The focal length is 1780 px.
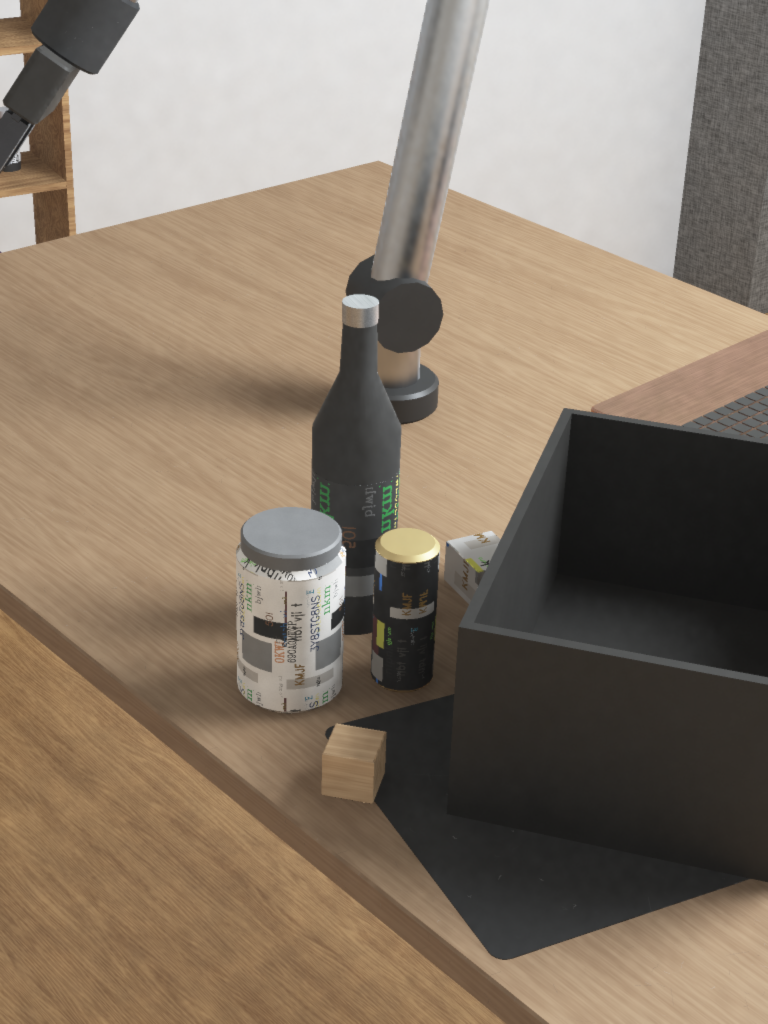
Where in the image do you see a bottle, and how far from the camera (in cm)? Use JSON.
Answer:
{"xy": [357, 458], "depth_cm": 148.3}

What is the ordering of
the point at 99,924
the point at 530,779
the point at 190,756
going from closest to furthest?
the point at 530,779 < the point at 190,756 < the point at 99,924

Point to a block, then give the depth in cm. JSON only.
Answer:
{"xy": [353, 763], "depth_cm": 134.8}

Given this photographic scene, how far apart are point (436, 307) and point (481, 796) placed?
0.70 meters

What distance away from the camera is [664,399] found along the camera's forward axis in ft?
6.51

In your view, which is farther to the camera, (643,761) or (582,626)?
(582,626)

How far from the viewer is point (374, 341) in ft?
4.80

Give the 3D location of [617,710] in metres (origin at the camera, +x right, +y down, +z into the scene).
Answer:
(0.166, 0.141, 1.267)

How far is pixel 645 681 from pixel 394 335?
726mm

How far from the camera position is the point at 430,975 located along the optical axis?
2504 mm

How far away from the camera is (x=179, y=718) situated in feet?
4.77

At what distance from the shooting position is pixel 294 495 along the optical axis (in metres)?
1.79

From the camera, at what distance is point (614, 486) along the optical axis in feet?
5.26

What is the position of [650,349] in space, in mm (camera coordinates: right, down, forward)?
(319, -195, 2132)

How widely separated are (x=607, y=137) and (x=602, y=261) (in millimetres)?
2143

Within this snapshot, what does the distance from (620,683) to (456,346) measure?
925mm

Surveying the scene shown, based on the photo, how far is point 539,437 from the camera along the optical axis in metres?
1.92

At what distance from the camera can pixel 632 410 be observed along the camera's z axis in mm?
1956

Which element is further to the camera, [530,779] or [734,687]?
[530,779]
